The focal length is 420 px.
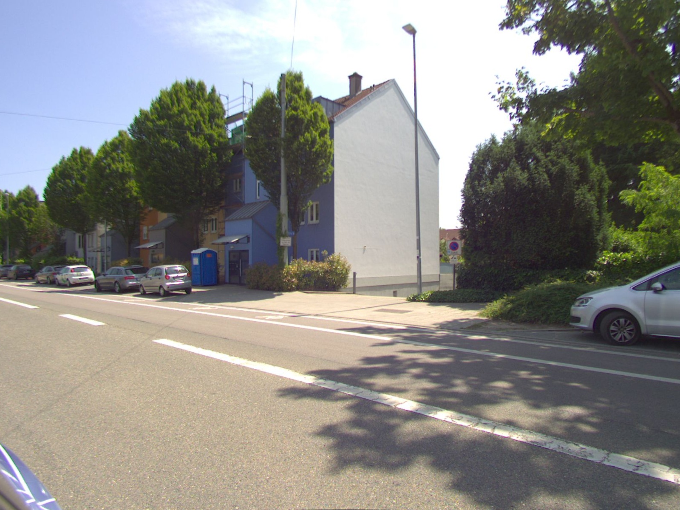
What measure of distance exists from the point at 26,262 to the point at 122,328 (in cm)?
5551

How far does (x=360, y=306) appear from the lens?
15.1 meters

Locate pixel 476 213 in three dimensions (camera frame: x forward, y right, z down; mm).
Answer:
(15656, 5078, -1502)

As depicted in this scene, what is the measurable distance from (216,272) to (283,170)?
8.87m

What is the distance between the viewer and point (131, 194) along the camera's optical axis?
35.3 metres

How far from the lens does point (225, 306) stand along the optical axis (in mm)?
16834

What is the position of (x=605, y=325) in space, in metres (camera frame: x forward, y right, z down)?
(8.13, 5.15, 1.32)

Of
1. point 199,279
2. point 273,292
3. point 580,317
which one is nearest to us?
point 580,317

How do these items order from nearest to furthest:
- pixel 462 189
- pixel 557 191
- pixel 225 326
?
pixel 225 326 < pixel 557 191 < pixel 462 189

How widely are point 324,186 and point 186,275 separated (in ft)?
29.1

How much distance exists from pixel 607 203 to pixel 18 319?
19.2 m

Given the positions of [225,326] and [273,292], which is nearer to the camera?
[225,326]

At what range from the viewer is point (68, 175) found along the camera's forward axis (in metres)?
41.7

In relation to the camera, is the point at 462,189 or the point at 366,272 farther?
the point at 366,272

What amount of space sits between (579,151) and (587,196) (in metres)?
2.08

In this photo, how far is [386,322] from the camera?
36.8 feet

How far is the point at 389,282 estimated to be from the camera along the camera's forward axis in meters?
27.6

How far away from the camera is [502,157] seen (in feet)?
53.0

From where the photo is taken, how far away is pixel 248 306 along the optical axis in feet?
53.4

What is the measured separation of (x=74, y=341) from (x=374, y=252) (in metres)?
19.8

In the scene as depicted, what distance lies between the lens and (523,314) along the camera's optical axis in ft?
35.5

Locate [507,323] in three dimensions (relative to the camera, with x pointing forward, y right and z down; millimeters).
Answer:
(10688, 4259, 1681)

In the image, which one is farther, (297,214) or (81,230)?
(81,230)
